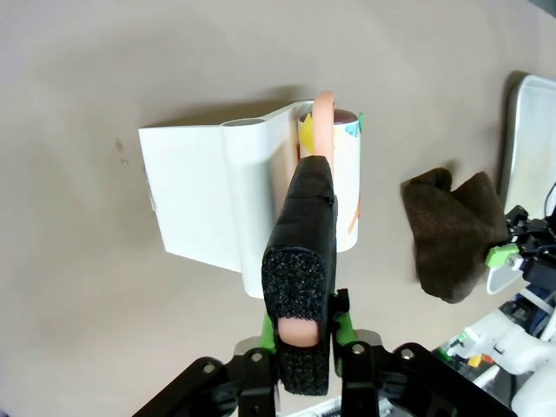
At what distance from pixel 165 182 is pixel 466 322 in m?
0.57

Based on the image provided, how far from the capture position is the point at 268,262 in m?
0.09

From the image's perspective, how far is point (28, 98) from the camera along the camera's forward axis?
0.553 feet

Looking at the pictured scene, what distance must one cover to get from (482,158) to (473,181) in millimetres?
89

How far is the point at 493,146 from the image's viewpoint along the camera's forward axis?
0.35 m

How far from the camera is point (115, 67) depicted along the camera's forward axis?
18.7 cm

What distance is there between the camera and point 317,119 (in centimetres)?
17.8

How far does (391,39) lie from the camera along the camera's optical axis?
0.813 ft

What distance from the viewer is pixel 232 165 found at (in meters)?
0.16

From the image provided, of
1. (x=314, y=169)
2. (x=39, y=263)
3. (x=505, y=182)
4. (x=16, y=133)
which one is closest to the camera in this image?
(x=314, y=169)

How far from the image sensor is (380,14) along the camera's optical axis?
235 millimetres

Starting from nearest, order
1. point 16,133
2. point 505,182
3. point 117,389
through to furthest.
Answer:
point 16,133 < point 117,389 < point 505,182

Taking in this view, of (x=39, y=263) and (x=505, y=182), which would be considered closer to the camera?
(x=39, y=263)

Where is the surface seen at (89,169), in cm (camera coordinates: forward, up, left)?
(20.7, 3.3, 14.2)

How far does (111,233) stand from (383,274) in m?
0.29

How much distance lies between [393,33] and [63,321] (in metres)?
0.41

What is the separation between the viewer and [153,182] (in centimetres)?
22.2

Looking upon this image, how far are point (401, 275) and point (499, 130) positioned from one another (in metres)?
0.24

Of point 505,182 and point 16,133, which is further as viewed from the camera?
point 505,182

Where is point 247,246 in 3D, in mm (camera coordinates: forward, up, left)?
(180, -19, 18)

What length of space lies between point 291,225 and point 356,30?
0.719ft

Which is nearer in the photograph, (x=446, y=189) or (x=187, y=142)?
(x=187, y=142)

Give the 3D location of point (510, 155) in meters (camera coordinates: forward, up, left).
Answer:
(0.341, 0.078, -0.315)
